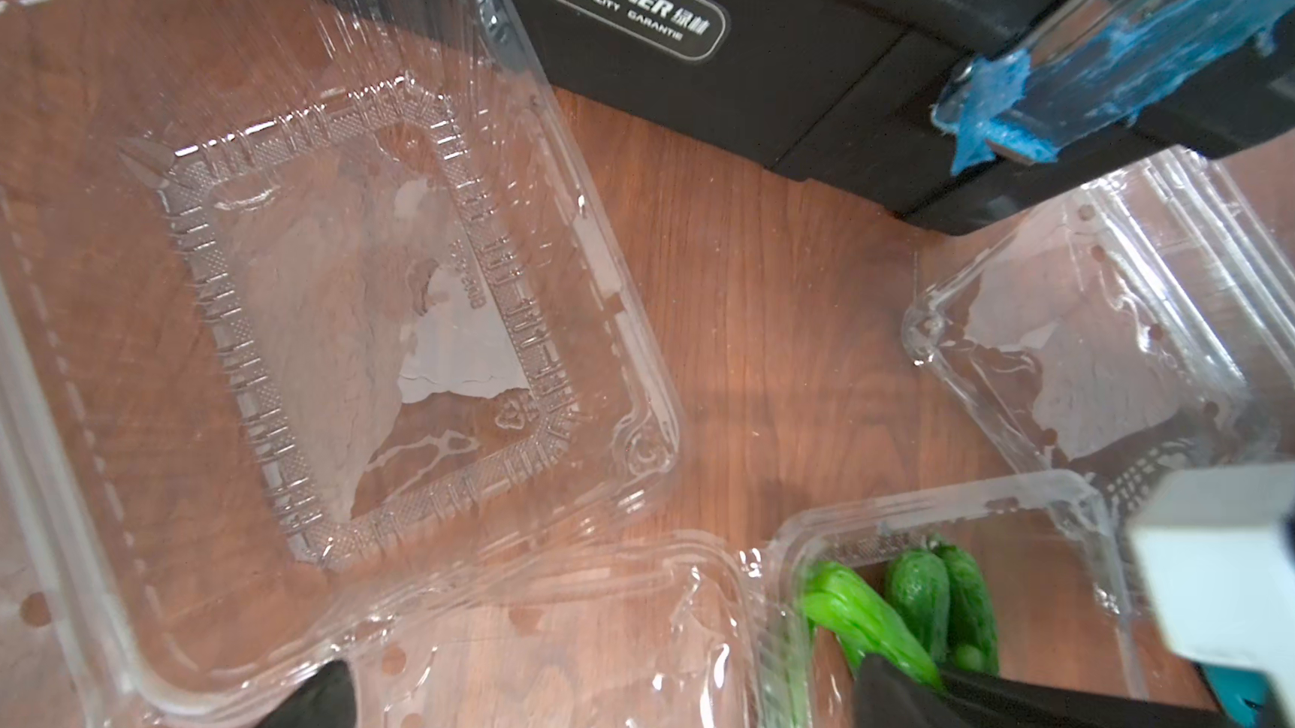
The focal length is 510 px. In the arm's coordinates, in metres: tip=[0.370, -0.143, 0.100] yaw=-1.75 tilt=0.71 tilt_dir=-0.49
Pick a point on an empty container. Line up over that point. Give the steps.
Empty container: at (625, 296)
Spot straight below the gripper: (551, 586)
Error right in the picture ≈ 0.026 m
Error up in the picture ≈ 0.099 m
Picture right, in the arm's axes = (cos(yaw), sin(yaw)) = (cos(-1.75), sin(-1.75)) = (-0.178, -0.984)
Picture up, in the arm's axes = (-sin(yaw), cos(yaw)) = (0.984, -0.178)
Move = error right × picture right + error up × picture up = 0.026 × (-0.178, -0.984) + 0.099 × (0.984, -0.178) = (0.093, -0.043) m
Target = tip + move = (0.370, -0.143) + (0.093, -0.043) = (0.463, -0.186) m
Length of the move = √(0.093² + (-0.043)²) = 0.102 m
Lined up before the move (within 0.02 m)? 0.102 ≥ 0.02, so no
